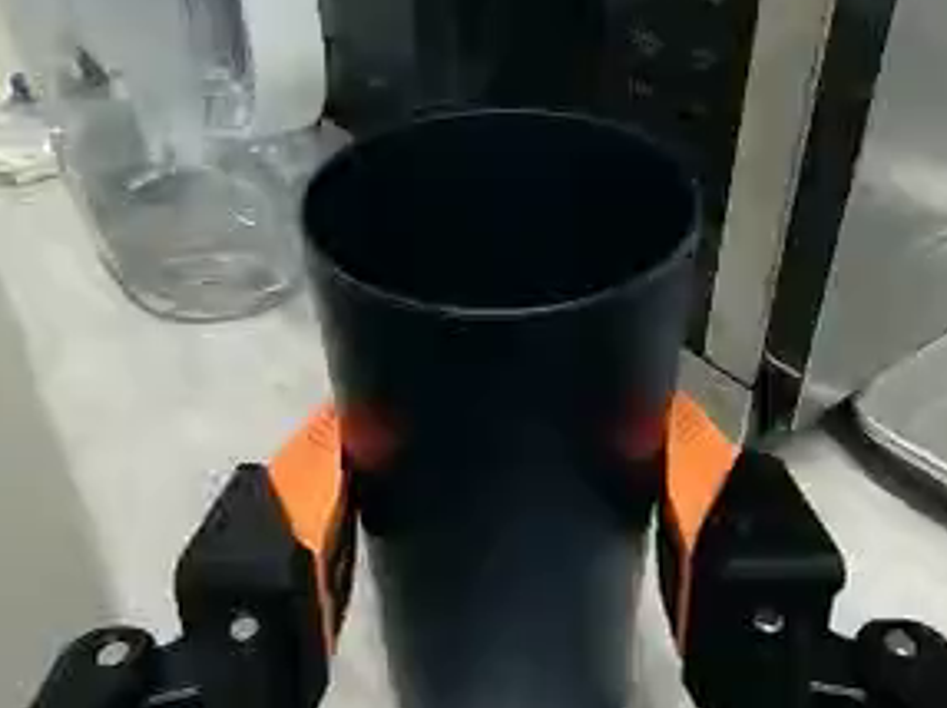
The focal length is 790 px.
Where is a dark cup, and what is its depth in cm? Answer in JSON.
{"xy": [501, 256], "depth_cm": 17.6}
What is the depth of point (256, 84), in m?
0.287
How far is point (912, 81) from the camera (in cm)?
23.0
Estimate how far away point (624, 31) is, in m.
0.258
